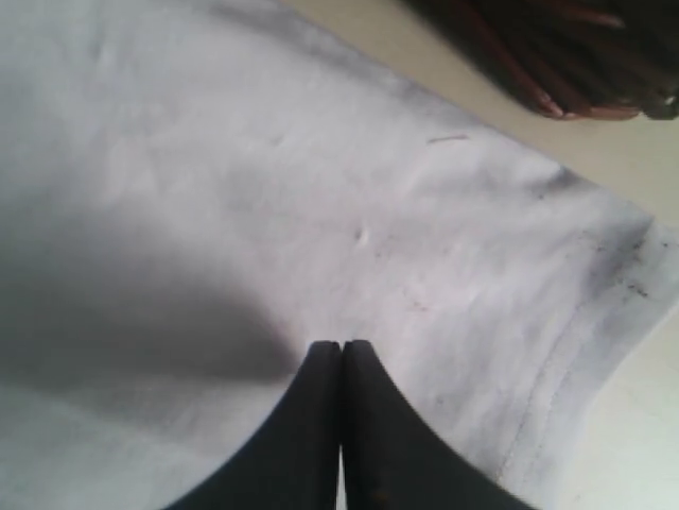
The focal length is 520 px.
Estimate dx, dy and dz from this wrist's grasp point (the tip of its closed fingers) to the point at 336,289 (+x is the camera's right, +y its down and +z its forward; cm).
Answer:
(-0.2, -1.9, 2.2)

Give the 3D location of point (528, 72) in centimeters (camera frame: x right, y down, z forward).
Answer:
(5.6, -4.7, 15.3)

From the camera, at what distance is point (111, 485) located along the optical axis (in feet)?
0.406

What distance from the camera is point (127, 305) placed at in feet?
0.416

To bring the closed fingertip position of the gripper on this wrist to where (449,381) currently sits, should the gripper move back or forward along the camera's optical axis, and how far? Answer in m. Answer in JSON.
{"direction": "forward", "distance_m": 0.030}

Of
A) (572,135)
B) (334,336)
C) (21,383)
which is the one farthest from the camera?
(572,135)

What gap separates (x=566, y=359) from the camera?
0.162 meters

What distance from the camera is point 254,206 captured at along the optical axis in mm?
137

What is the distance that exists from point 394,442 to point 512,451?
3.76 inches

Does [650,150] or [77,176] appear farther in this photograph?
[650,150]

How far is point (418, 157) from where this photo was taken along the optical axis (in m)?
0.152

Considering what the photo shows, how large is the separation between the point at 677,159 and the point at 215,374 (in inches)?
6.52

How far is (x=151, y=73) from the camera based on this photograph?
132 millimetres

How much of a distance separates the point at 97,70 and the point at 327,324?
0.282 feet

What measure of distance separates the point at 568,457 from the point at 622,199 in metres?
0.083

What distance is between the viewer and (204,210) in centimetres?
13.3

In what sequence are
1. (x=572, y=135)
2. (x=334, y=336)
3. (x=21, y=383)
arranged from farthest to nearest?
(x=572, y=135)
(x=334, y=336)
(x=21, y=383)

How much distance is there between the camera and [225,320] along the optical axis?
133 millimetres

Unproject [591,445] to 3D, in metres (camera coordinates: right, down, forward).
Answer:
(0.078, 0.065, 0.163)

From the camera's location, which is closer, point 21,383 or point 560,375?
point 21,383

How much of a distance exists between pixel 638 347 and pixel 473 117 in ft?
0.302

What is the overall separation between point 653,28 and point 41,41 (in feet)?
0.477

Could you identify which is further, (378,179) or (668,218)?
(668,218)

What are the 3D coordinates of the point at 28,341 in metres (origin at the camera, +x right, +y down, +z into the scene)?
(-0.071, 0.025, 0.121)

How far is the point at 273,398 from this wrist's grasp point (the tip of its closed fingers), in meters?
0.025

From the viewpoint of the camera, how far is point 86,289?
0.125 meters

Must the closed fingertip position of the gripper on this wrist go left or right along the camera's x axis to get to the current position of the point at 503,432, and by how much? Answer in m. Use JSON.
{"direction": "right", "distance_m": 0.047}
